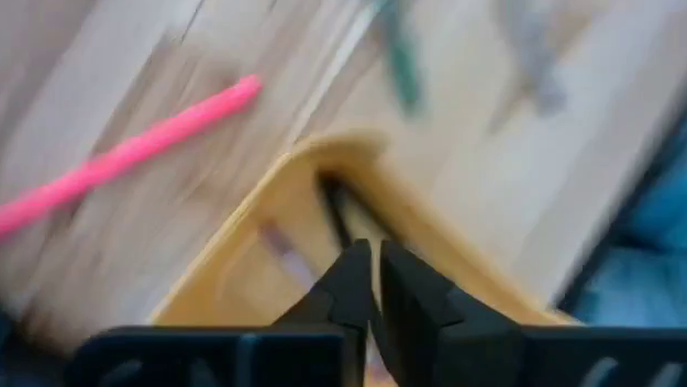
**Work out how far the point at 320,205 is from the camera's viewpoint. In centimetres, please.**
Along the camera's viewing axis, the point at 320,205 is 22.1 centimetres out.

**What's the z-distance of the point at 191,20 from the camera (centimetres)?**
The point at 191,20 has a depth from the camera of 19.1 centimetres.

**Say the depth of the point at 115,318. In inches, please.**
The point at 115,318 sits 8.0 inches from the camera.

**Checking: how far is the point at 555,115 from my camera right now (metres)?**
In camera coordinates, the point at 555,115 has a depth of 0.252 metres.

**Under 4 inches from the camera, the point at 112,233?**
No

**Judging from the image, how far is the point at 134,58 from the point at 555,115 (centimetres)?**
A straight line from the point at 134,58 to the point at 555,115 would be 27.1 centimetres long.

